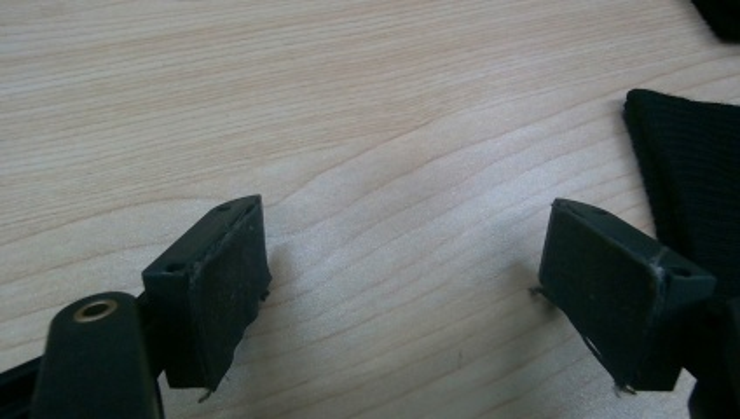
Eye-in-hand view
- I'm trying to figure out if pixel (100, 79) or pixel (456, 348) is closer to the camera. Which?
= pixel (456, 348)
- Camera distance of pixel (517, 320)? I need it in cm.
= 9.8
- Pixel (630, 184) vs pixel (138, 54): is the first one farther from the camera? Reply YES or NO.
= NO
- distance from camera to pixel (35, 131)? I need it in cm.
= 12.7
